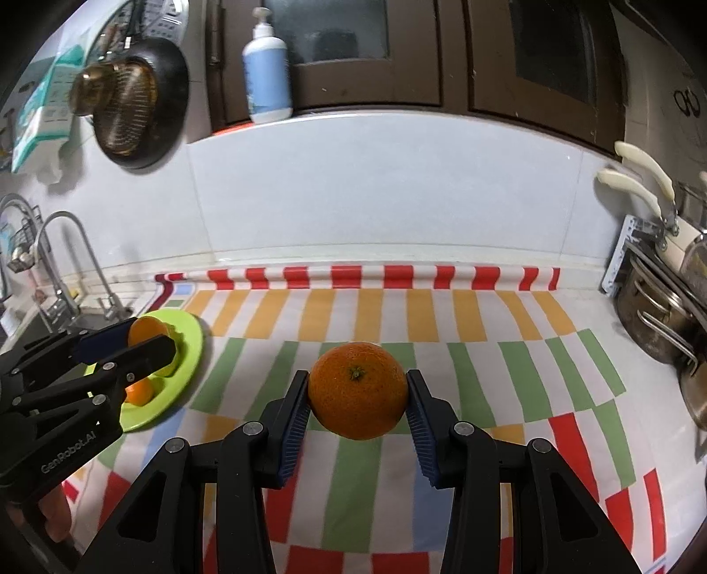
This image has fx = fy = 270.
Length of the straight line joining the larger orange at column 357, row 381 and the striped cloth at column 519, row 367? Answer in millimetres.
255 millimetres
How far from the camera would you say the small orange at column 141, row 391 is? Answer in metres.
0.217 metres
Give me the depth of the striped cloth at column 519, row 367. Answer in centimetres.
26.5 centimetres
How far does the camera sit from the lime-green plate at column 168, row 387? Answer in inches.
9.6 inches
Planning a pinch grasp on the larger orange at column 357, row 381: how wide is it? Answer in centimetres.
3.9 centimetres
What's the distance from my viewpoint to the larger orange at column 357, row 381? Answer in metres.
0.096 metres
